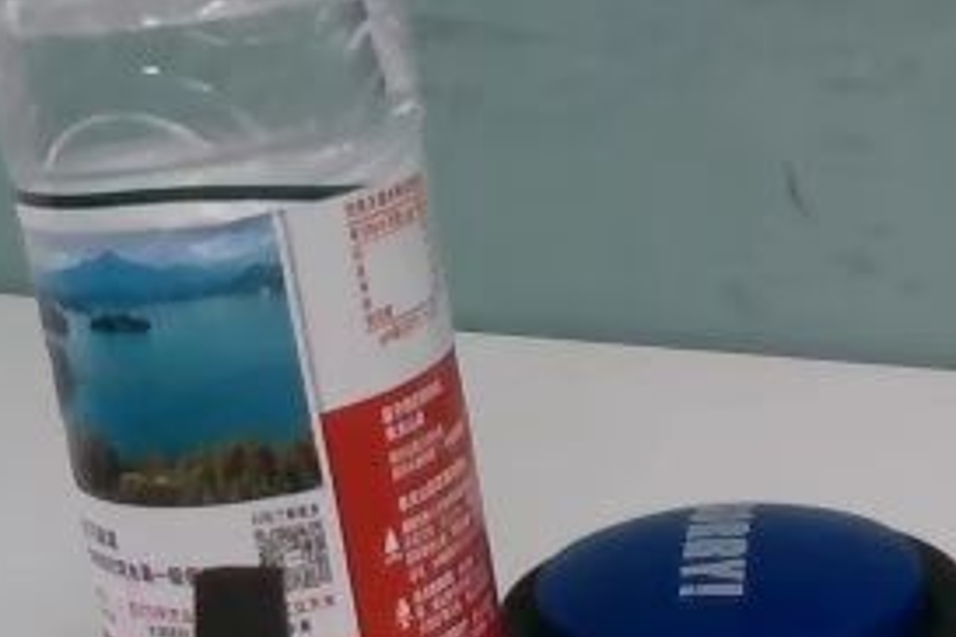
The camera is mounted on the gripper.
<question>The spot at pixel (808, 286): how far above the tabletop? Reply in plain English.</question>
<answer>It's 2.0 centimetres up.</answer>
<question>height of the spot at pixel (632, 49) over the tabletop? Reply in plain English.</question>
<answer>It's 8.7 centimetres up.</answer>
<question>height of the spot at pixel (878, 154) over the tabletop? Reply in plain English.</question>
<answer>Its height is 5.7 centimetres.</answer>
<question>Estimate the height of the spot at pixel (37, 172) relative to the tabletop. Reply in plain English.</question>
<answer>It's 13.0 centimetres up.</answer>
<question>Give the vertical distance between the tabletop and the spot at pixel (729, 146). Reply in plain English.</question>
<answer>It's 5.9 centimetres up.</answer>
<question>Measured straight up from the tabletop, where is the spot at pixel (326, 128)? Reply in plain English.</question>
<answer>Its height is 13.0 centimetres.</answer>
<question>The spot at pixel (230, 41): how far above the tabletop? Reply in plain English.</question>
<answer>Its height is 14.5 centimetres.</answer>
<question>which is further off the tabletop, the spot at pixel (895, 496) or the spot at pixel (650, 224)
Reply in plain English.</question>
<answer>The spot at pixel (650, 224) is higher.</answer>
